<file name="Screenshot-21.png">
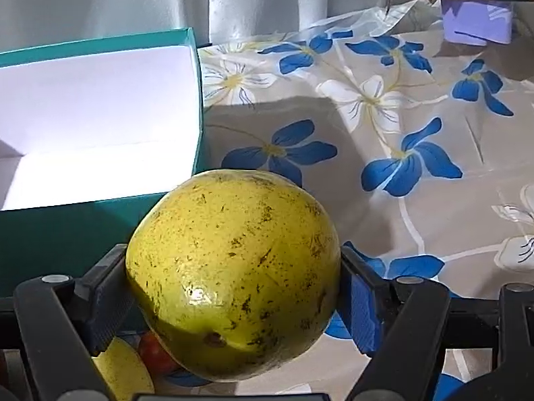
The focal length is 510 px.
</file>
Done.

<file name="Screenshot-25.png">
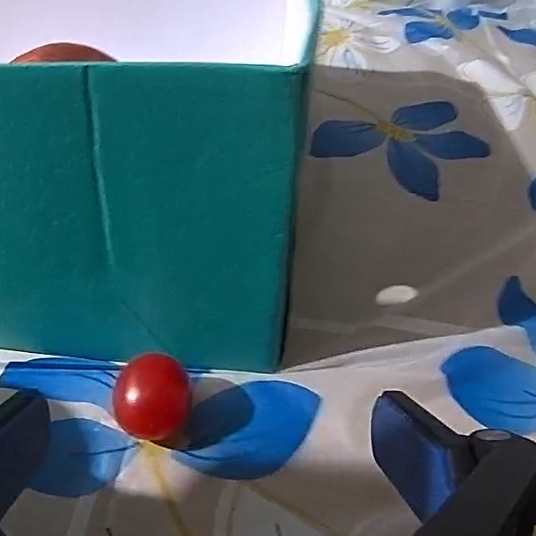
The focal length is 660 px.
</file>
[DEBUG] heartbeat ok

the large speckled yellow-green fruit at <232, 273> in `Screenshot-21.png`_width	0.05 m
